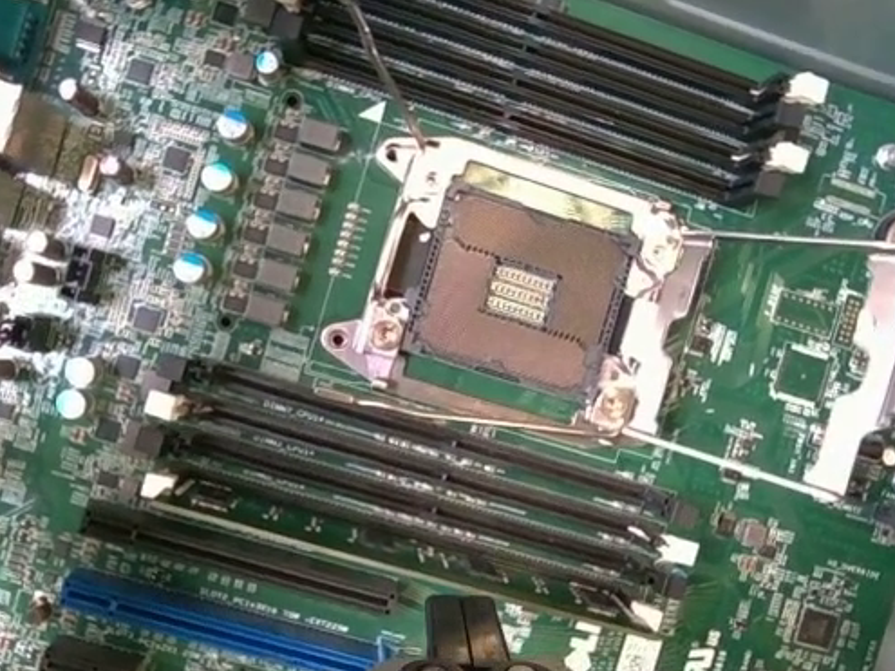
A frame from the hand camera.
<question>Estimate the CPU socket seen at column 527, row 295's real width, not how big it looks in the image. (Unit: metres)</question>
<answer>Approximately 0.060 m</answer>
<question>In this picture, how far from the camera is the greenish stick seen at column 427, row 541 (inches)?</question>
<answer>Approximately 8.1 in</answer>
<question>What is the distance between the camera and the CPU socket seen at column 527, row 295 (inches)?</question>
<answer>Approximately 8.3 in</answer>
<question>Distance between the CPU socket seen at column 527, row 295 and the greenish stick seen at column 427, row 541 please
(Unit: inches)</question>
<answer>Approximately 3.1 in</answer>
